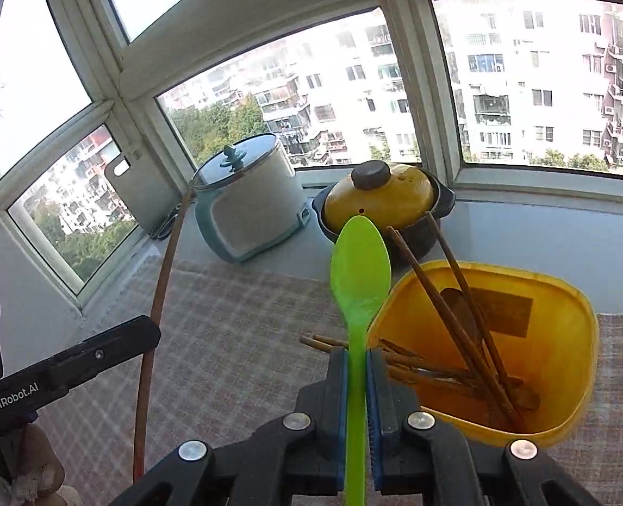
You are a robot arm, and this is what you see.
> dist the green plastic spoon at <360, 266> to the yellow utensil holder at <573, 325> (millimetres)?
About 165 mm.
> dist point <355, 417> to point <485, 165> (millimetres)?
About 515 mm.
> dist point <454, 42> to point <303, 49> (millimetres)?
About 252 mm.
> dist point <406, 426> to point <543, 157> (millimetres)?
About 521 mm.
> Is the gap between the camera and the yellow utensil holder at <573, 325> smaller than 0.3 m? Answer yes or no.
Yes.
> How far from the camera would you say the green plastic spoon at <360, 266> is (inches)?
About 5.1 in.
